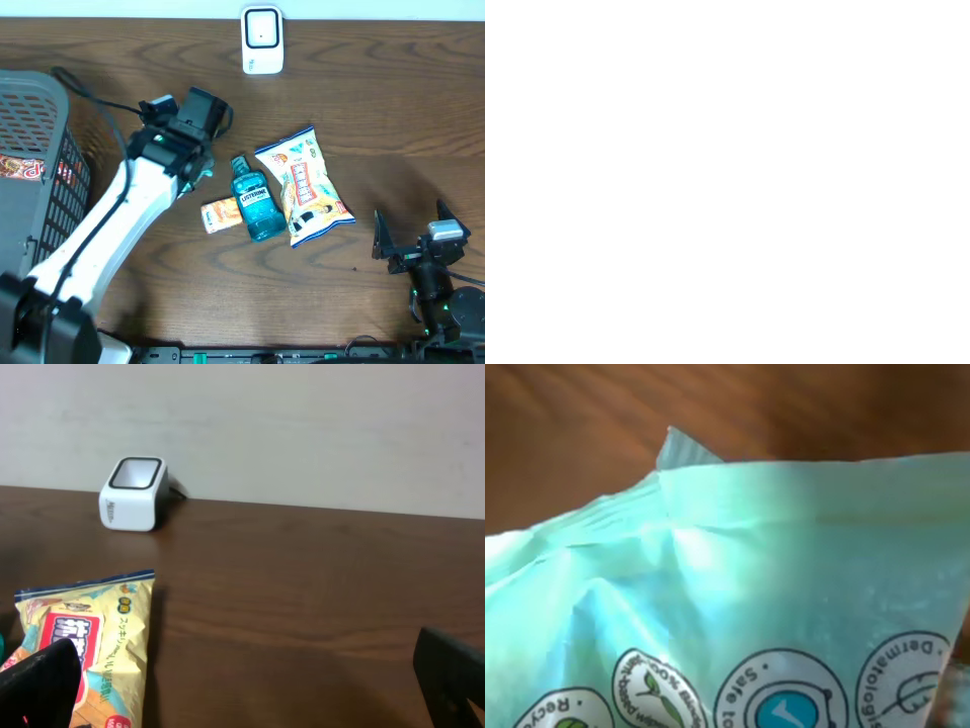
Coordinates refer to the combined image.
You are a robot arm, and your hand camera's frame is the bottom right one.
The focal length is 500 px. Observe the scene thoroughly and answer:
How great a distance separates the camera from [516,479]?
0.241 metres

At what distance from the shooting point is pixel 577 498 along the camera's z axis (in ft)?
0.793

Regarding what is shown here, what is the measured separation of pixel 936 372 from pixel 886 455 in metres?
0.050

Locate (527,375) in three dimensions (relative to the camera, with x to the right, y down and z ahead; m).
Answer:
(-0.098, -0.084, 0.246)

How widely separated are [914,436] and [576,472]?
6.59 inches

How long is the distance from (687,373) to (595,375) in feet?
0.148

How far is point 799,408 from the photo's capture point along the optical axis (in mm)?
249

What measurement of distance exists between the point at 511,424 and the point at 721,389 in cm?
10.4

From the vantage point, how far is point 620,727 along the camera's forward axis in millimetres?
64

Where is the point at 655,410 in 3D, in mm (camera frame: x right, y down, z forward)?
(-35, -66, 247)

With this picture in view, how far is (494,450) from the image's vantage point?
0.242 m

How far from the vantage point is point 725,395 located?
0.249 m

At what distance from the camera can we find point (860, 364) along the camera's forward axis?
0.252 m

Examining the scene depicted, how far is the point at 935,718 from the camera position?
0.215 metres
